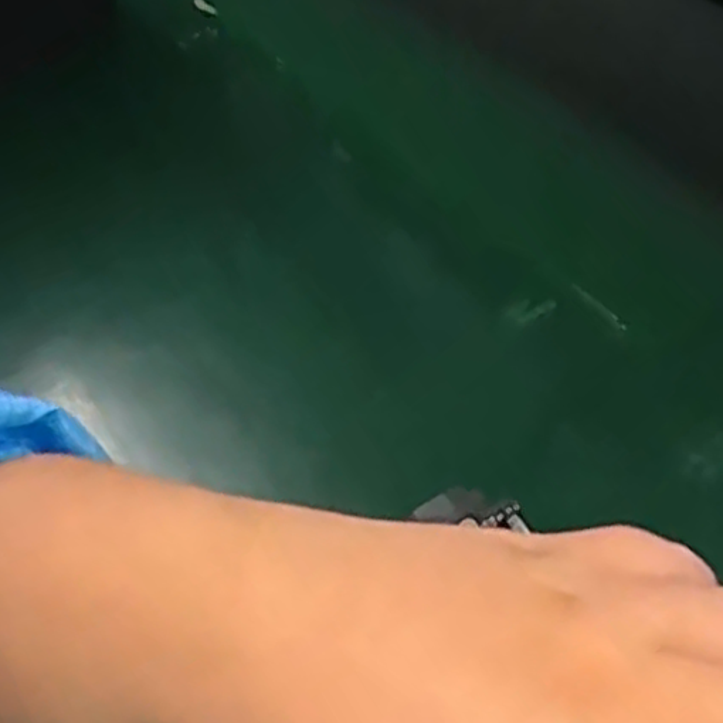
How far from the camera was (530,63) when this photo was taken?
0.933 meters

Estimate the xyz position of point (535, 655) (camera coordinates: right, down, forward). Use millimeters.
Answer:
(30, 51, 164)

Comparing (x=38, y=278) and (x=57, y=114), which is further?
(x=38, y=278)

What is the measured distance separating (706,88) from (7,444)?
859mm

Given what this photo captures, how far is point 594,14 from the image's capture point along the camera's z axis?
0.905 m

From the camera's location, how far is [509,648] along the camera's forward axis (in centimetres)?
16.5

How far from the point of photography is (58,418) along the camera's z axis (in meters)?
0.220

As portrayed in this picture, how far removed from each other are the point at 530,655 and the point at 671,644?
27 mm

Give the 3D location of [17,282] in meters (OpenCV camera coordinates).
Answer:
(-0.368, -0.084, 0.976)

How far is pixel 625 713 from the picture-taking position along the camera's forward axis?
0.159 metres

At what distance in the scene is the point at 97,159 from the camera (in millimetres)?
891

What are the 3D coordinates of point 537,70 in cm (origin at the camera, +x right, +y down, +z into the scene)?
(17.4, -28.9, 94.1)

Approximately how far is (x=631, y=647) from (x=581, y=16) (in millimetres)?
847

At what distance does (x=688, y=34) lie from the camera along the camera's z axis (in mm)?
897

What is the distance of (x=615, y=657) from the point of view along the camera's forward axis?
16.6 cm

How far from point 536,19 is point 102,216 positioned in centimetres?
45.5

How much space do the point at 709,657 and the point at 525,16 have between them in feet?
2.697

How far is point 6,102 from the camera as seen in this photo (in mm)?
746
